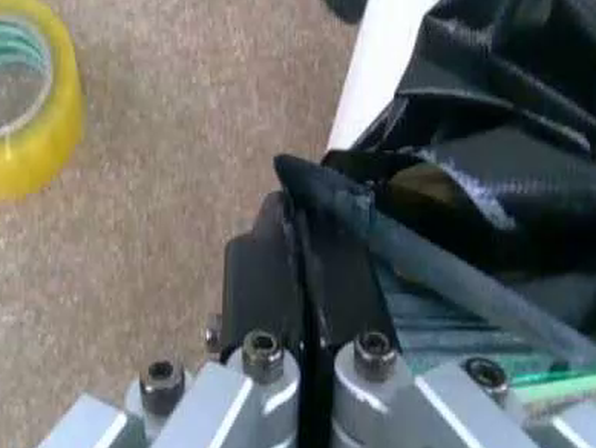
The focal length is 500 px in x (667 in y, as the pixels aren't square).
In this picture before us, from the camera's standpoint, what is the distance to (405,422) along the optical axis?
0.082 meters

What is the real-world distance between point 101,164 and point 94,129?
26mm

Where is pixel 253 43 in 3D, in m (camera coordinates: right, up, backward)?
(-0.042, 0.127, -0.467)

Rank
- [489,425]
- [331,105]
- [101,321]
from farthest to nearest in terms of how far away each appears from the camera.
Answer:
[331,105] > [101,321] > [489,425]

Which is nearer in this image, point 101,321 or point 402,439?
point 402,439

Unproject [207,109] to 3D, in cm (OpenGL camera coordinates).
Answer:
(-7.9, 7.6, -43.4)

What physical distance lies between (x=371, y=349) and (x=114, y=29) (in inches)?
16.24

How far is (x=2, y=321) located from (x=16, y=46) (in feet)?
0.547

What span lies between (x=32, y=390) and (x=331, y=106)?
0.306 metres

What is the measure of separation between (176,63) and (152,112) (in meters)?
0.045

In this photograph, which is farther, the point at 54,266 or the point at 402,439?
the point at 54,266

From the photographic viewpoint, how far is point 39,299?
0.353 m

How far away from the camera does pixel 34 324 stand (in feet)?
1.139

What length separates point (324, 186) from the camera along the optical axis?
12.8 centimetres

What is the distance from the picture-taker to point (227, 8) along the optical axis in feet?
1.548

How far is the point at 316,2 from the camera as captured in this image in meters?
0.501

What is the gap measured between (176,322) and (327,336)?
0.296 meters

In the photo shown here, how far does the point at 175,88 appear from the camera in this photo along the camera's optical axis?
43.2 cm

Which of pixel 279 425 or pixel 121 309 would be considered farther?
pixel 121 309

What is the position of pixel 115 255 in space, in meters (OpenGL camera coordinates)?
(-0.142, -0.018, -0.378)

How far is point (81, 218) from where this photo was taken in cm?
37.9

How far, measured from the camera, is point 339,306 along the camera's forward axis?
10.4 cm

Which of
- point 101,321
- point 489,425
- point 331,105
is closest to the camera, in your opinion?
point 489,425
